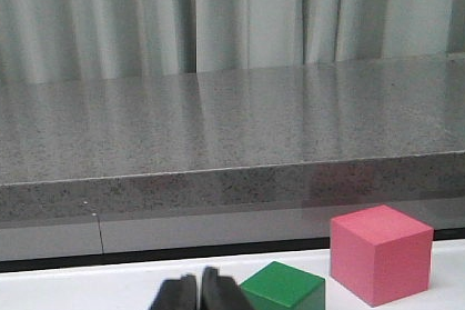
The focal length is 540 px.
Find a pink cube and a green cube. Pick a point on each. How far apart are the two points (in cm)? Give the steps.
Pink cube: at (380, 247), depth ~ 43.8 cm
Green cube: at (286, 295), depth ~ 39.7 cm
Offset across the image ~ 8.7 cm
Depth offset = 43.8 - 39.7 = 4.1 cm
Straight-line distance = sqrt(offset across the image**2 + depth offset**2) = sqrt(8.7**2 + 4.1**2) = 9.6 cm
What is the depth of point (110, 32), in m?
1.09
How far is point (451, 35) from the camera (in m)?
1.11
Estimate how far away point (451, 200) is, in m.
0.54
